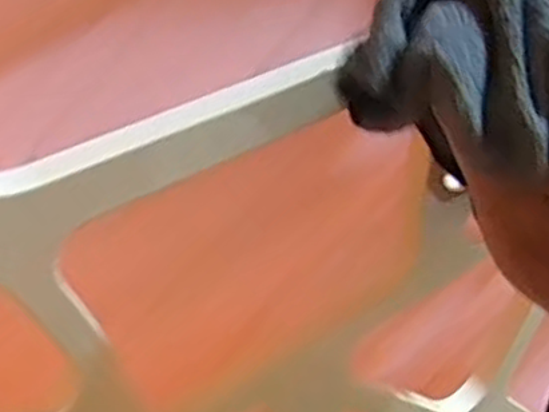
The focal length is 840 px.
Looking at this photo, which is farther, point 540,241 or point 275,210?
point 275,210

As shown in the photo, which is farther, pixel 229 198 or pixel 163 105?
pixel 229 198

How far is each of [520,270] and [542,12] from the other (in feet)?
0.36

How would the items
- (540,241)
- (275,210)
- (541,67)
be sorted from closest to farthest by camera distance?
(541,67) < (540,241) < (275,210)

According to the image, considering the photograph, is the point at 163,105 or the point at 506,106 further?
the point at 163,105

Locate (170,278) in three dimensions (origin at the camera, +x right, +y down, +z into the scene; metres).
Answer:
(-0.050, 0.035, 0.431)

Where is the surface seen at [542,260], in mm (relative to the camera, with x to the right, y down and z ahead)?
(106, 22, 322)

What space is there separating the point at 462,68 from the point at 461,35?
14mm

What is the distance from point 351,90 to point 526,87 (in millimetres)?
60

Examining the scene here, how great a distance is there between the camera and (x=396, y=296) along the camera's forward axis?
1.393 feet

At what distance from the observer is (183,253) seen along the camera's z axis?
430mm

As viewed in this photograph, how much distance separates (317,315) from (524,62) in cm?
19.9

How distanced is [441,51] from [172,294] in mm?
215

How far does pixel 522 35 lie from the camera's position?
0.27 meters

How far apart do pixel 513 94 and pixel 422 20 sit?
0.133 ft

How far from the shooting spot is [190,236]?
42.9 centimetres

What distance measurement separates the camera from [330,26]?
1.215ft

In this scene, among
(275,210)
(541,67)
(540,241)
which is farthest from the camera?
(275,210)

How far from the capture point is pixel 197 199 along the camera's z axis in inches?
16.75

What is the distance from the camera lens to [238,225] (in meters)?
0.43

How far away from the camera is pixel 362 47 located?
10.99 inches

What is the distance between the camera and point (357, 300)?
1.406ft

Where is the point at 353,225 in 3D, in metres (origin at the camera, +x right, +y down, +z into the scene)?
(0.039, 0.010, 0.419)
